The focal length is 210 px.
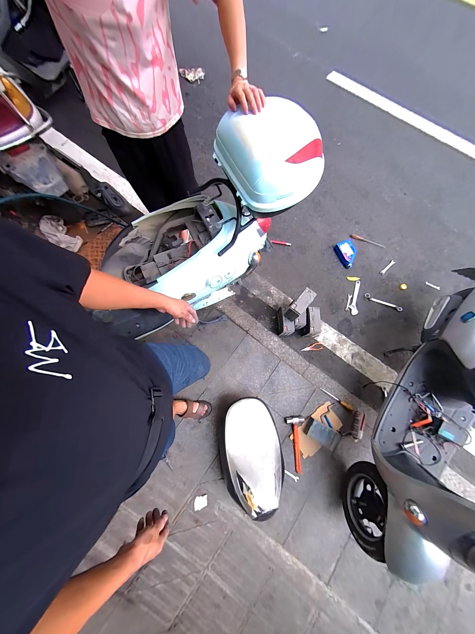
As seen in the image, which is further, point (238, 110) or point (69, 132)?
point (69, 132)

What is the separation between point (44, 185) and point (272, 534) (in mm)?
2156

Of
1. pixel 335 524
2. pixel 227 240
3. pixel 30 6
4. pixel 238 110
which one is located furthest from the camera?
pixel 30 6

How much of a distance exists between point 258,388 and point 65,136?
2.557 m

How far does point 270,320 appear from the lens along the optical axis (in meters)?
1.499

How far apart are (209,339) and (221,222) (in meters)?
0.794

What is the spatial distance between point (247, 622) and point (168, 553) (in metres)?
0.520

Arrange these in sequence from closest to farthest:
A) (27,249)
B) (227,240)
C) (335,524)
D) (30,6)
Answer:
1. (27,249)
2. (227,240)
3. (335,524)
4. (30,6)

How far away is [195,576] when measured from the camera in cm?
109.2

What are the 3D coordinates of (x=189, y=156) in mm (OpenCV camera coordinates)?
(-229, -763, 982)

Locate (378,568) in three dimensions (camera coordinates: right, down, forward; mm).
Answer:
(739, 1317, 1085)

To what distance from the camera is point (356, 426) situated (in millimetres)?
1293

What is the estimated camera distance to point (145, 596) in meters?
1.053

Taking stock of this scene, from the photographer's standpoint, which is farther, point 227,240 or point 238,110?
point 227,240

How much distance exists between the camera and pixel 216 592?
1083mm

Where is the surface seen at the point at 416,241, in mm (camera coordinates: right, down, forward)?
(1472, -616, 1699)

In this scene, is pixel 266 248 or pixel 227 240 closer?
pixel 227 240

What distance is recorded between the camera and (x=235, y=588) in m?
1.092

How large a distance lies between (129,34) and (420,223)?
7.148 ft

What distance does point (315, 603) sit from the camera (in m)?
1.079

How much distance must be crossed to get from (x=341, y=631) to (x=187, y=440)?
1197mm

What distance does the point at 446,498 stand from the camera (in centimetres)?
68.1

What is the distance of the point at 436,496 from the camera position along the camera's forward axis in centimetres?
70.9
